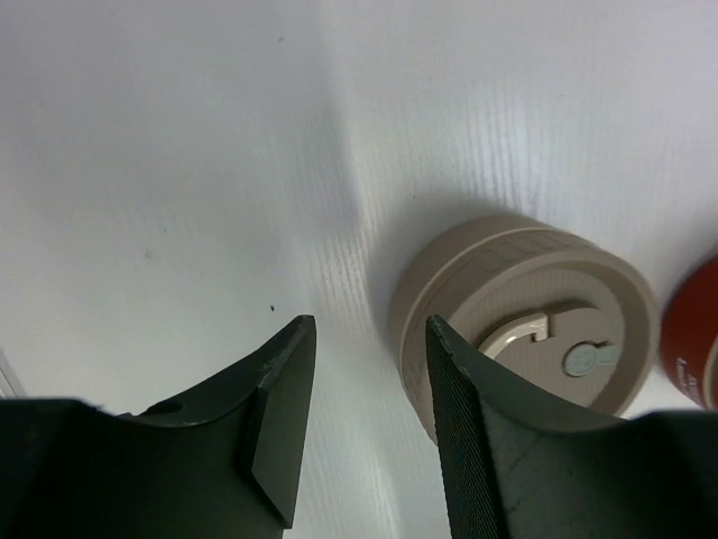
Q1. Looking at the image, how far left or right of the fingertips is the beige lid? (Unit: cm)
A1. The lateral offset of the beige lid from the gripper fingertips is 7.7 centimetres right.

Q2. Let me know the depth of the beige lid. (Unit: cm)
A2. The beige lid lies at roughly 18.0 centimetres from the camera.

